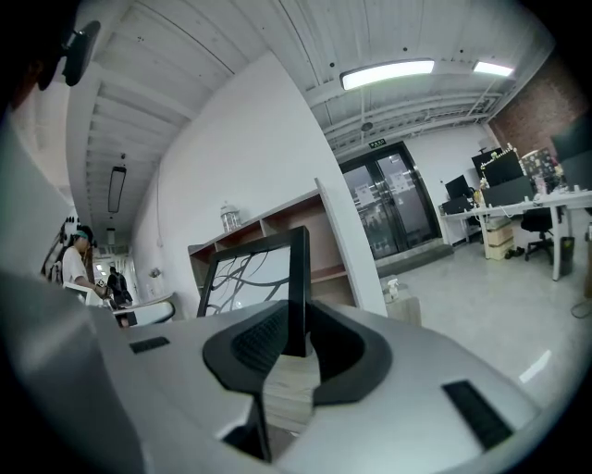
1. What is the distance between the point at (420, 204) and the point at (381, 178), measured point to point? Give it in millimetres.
1063
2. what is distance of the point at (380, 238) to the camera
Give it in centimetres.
284.7
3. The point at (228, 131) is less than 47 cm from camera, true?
No
